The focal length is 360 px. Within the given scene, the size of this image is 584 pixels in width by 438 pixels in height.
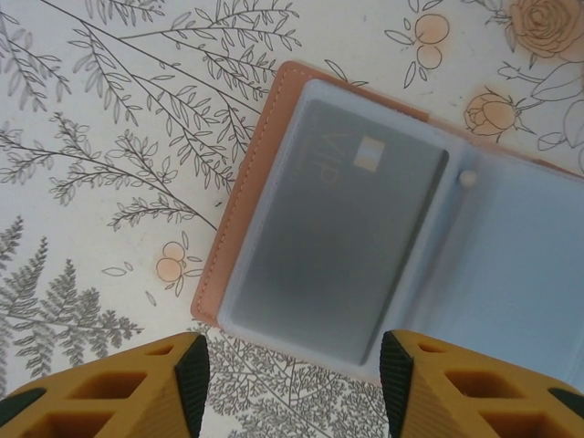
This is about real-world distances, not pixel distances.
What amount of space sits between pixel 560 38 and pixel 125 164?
171 millimetres

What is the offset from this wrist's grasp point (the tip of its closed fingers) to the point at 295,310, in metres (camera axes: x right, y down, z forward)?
(0.000, 0.000, 0.038)

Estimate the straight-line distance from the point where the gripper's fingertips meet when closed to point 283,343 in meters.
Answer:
0.040

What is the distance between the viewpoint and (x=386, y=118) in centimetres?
12.7

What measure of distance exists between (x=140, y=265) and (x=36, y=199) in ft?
0.160

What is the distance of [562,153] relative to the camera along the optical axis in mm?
137

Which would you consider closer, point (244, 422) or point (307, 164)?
point (307, 164)

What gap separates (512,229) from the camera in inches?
5.13

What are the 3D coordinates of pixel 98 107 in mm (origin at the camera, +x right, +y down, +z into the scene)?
(-75, -43, 137)

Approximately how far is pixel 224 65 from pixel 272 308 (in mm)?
93

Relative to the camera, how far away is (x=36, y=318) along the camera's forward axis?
0.476 feet

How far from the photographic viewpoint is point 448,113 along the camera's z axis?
0.447 feet

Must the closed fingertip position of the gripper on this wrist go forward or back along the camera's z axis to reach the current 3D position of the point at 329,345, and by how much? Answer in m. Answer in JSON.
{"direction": "forward", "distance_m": 0.042}

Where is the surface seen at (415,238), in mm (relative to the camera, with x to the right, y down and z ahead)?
(46, 8, 133)

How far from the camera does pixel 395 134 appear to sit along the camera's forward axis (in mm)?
127

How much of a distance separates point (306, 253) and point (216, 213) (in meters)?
0.039

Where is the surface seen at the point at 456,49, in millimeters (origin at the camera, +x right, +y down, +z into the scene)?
(61, -63, 134)

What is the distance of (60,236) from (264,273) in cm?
8.4

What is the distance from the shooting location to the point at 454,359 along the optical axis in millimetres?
73

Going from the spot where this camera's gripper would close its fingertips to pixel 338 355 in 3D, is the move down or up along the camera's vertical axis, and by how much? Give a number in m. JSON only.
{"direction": "down", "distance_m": 0.018}

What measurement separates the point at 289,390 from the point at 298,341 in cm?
2.8

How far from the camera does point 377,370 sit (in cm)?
13.9

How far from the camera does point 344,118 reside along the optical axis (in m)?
0.127
